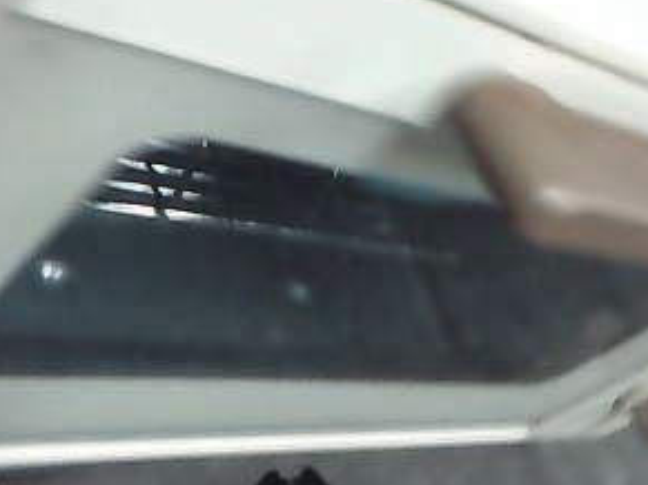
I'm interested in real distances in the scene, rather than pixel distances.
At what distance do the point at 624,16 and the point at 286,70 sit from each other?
64mm

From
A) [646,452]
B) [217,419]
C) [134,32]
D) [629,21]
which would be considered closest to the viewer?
[134,32]

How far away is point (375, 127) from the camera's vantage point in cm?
16.9

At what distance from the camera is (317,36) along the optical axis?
14.0 centimetres

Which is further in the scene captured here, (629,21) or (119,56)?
(629,21)

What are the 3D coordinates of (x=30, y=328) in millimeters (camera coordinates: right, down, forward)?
(-59, 17, 200)

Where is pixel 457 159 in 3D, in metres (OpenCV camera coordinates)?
(0.025, -0.015, 0.187)

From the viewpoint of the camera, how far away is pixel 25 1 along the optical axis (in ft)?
0.388

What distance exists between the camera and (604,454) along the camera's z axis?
1.636 feet

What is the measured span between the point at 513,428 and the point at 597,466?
0.368 feet

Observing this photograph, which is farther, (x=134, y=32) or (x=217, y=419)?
(x=217, y=419)

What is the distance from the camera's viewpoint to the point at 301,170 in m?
0.176

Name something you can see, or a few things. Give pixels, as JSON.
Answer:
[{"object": "door", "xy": [299, 288]}]

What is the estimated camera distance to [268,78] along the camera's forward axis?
14.5 centimetres

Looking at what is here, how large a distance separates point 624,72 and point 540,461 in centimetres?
32.0

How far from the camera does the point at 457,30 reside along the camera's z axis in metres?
0.149

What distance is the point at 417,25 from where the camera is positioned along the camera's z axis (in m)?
0.145

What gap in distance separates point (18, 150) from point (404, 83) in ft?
0.193
